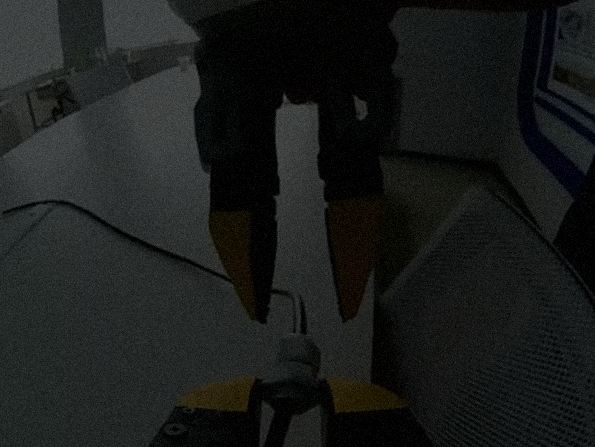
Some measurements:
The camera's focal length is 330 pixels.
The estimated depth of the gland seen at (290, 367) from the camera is 5 in.
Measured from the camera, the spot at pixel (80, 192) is 22 in away.
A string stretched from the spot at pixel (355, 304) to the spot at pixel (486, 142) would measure 105 in.
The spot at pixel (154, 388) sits 10 in from the camera.
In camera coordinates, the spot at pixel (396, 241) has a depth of 66 in.
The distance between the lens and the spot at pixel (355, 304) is 5 in.
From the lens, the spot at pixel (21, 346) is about 10 in away.
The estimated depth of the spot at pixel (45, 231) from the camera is 18 in.
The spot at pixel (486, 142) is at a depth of 88 in.
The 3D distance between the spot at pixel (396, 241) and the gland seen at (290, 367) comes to 65 in.
